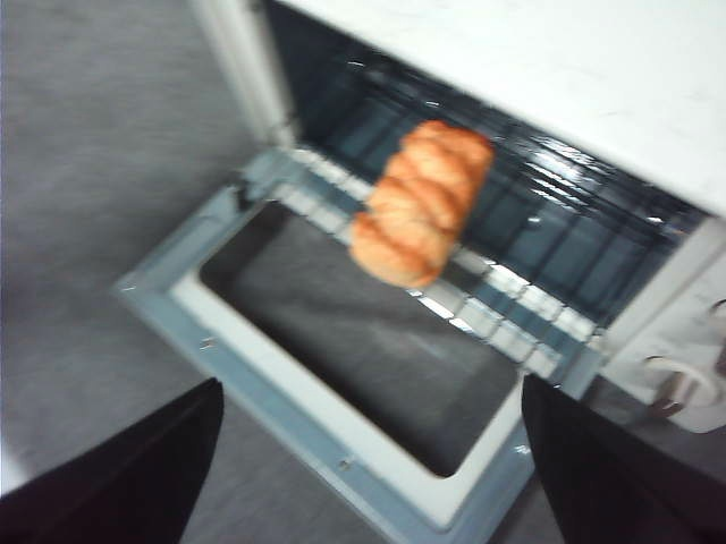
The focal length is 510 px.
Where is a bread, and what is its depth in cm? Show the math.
Location: (420, 203)
Edges: (381, 279), (454, 127)
Size in pixels = √((454 - 381)² + (279 - 127)²) = 169 px
Actual size ≈ 10.0 cm
Distance from the camera = focal length × actual size / size in pixels = 510 × 10.0 / 169 = 30.2 cm
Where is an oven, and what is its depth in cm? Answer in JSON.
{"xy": [583, 272], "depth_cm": 36.7}
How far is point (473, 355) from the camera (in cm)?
36.0
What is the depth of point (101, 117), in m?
0.485
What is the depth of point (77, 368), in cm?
37.5
